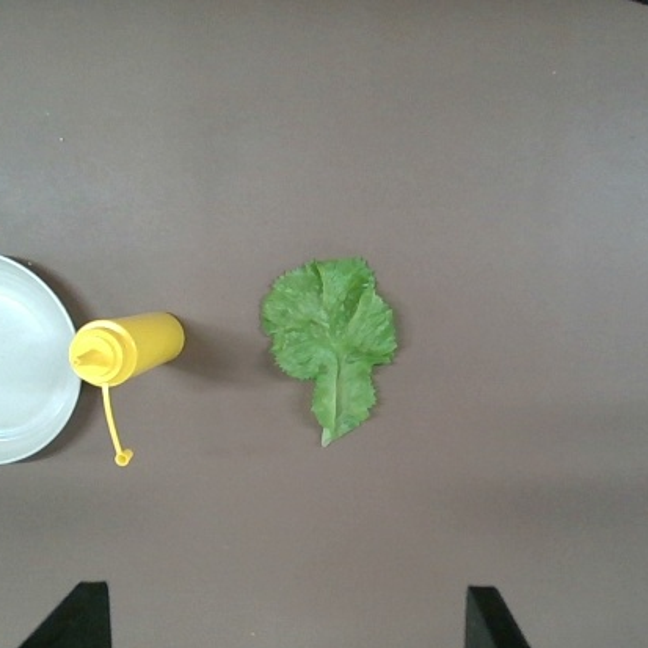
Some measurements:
> A crop window starts centred on the image; to move it farther from the yellow squeeze bottle near (112, 352), should it slide left or right?
right
> Is the gripper's left side, from the camera's view, the side facing the yellow squeeze bottle near (112, 352)?
yes
